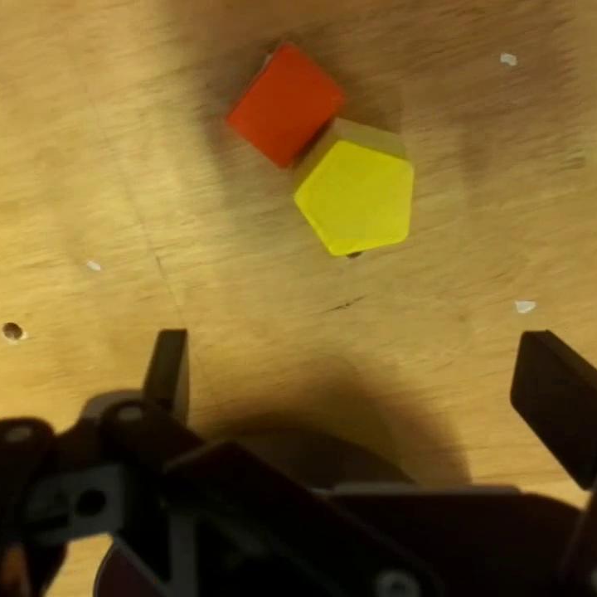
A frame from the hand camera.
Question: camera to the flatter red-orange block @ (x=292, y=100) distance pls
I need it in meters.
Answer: 0.205 m

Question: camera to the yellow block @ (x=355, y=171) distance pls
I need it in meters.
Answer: 0.192 m

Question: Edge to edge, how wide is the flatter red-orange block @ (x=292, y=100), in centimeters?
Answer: 3.3 cm

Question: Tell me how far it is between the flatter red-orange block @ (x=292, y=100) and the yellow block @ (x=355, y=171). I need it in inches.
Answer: 1.4 in

